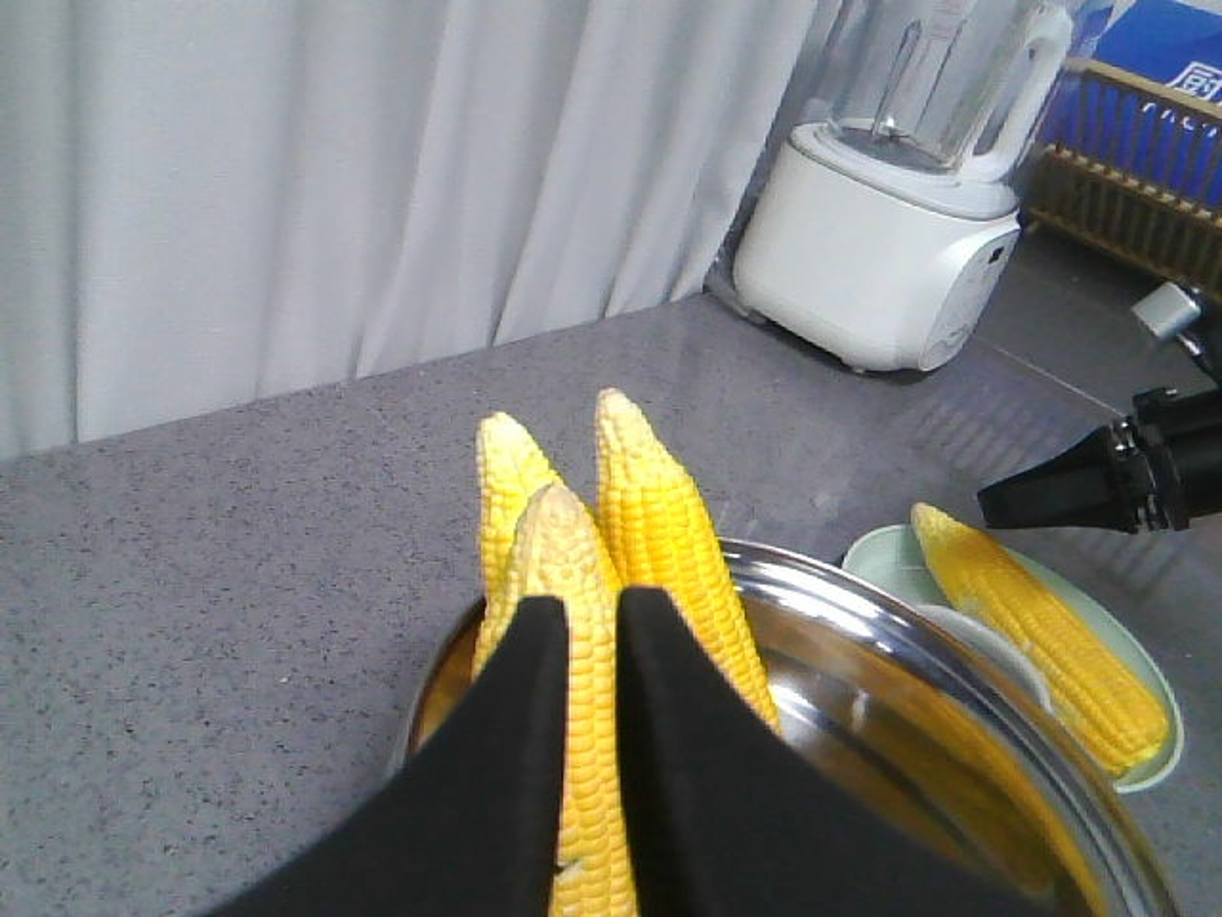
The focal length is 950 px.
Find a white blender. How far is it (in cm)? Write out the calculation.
Location: (881, 237)
Opposite edges: (814, 124), (1016, 210)
Size in the image = √((1016 - 814)² + (210 - 124)²) = 220 px
True size ≈ 18.8 cm
Distance = focal length × true size / size in the image = 950 × 18.8 / 220 = 81.2 cm
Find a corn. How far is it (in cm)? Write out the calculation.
Location: (1114, 715)
Opposite edges: (920, 504), (1150, 755)
Size in the image = √((1150 - 920)² + (755 - 504)²) = 340 px
True size ≈ 19.4 cm
Distance = focal length × true size / size in the image = 950 × 19.4 / 340 = 54.2 cm
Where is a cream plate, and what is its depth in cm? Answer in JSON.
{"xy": [884, 558], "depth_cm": 62.9}
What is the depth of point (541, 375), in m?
0.76
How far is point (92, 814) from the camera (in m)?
0.38
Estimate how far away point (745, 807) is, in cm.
7.3
